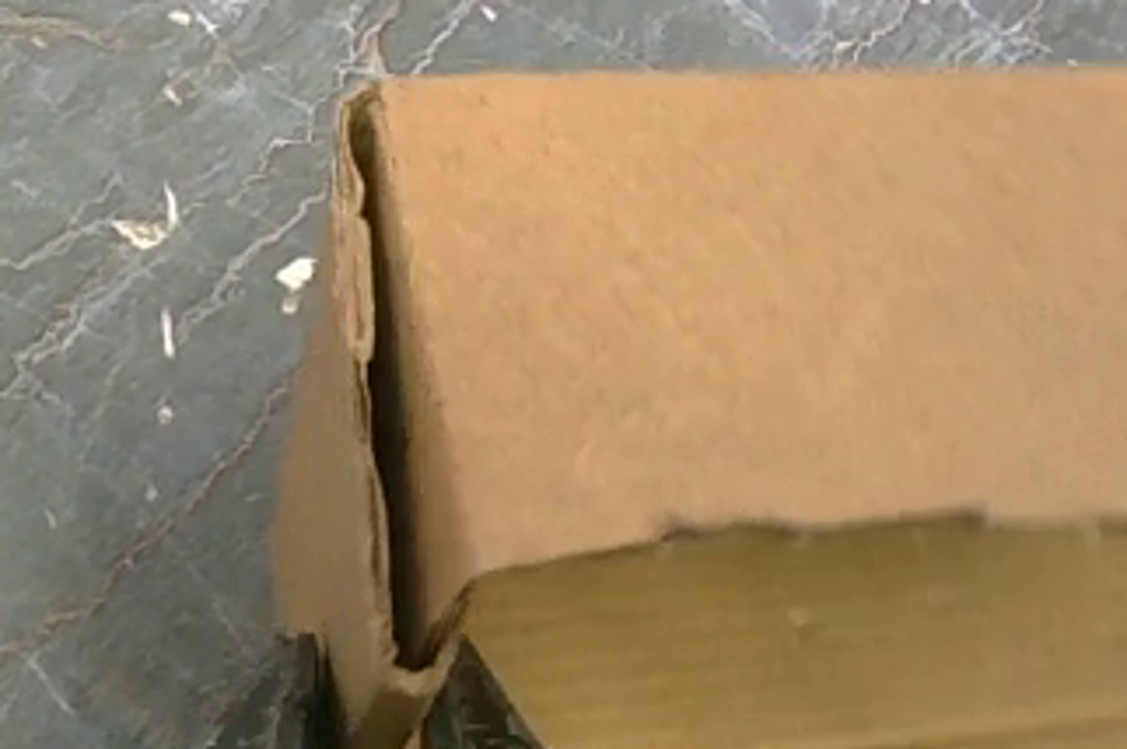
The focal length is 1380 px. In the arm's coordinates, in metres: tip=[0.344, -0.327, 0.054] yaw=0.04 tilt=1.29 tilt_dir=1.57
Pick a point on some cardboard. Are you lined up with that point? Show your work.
Cardboard: pixel (946, 477)
Going straight down, the gripper lands at: (367, 676)
Error right in the picture ≈ 0.040 m
Error up in the picture ≈ 0.002 m
Picture right, in the arm's axes = (cos(yaw), sin(yaw)) = (cos(0.04), sin(0.04)) = (0.999, 0.040)
Picture up, in the arm's axes = (-sin(yaw), cos(yaw)) = (-0.040, 0.999)
Move = error right · picture right + error up · picture up = 0.040 · (0.999, 0.040) + 0.002 · (-0.040, 0.999) = (0.040, 0.004) m
Goal = tip + move = (0.344, -0.327) + (0.040, 0.004) = (0.384, -0.323) m
Length of the move = √(0.040² + 0.004²) = 0.040 m
Lined up (within 0.02 m)? 0.040 ≥ 0.02, so no
